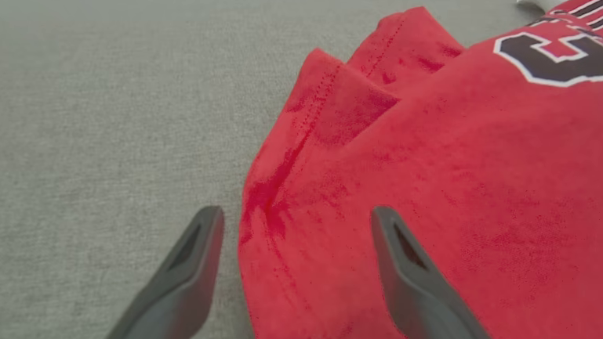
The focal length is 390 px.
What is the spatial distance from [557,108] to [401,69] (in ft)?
0.270

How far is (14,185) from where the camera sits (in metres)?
0.159

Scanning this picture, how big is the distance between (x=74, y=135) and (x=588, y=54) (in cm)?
23.9

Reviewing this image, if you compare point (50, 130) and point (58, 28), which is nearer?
point (50, 130)

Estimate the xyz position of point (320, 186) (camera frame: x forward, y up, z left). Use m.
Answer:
(0.141, -0.007, -0.007)

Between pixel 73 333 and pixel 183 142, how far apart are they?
9.1cm

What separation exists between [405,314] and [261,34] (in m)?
0.236

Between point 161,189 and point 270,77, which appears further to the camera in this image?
point 270,77

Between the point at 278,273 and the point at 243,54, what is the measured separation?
0.540ft

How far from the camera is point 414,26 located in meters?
0.218

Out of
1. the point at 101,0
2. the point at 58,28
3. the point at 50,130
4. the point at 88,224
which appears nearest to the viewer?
the point at 88,224

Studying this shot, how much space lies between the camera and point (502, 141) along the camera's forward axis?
0.141m

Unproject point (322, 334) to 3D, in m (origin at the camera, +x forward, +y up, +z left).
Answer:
(0.112, -0.050, -0.006)

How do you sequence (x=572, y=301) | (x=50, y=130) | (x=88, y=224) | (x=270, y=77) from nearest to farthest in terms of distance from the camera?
1. (x=572, y=301)
2. (x=88, y=224)
3. (x=50, y=130)
4. (x=270, y=77)

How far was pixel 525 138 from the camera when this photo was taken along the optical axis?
0.466ft

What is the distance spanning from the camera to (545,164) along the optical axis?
0.138 meters

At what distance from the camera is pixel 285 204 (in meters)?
0.141

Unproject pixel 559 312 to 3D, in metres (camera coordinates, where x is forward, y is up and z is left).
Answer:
(0.115, -0.045, -0.082)

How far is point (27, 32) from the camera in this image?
0.278 meters

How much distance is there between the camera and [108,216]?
0.487ft

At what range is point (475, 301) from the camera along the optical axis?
115mm

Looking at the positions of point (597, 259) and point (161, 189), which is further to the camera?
point (161, 189)

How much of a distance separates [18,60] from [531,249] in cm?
29.6
